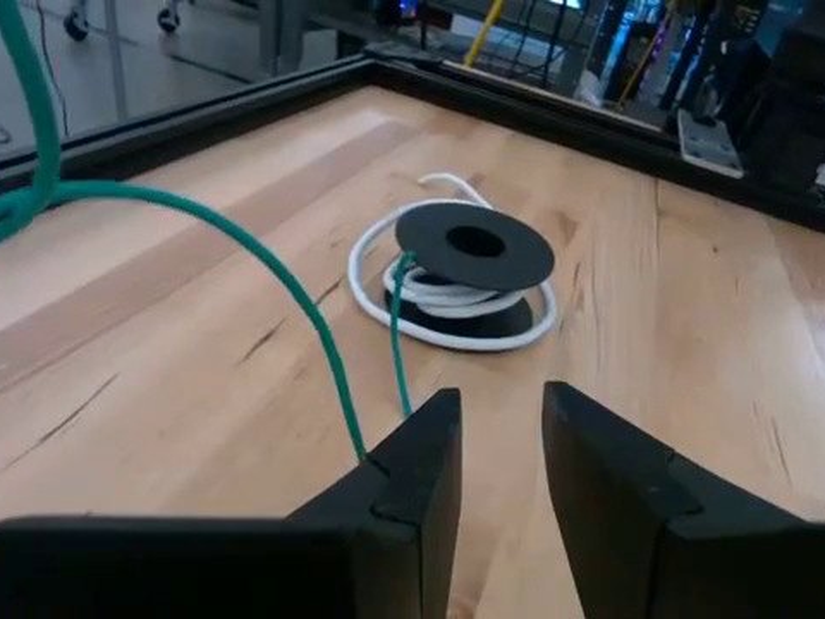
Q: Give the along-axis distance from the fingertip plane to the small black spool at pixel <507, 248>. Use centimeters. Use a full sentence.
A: Along the gripper's pointing direction, the small black spool at pixel <507, 248> lies ahead of the fingertips by 13.2 cm.
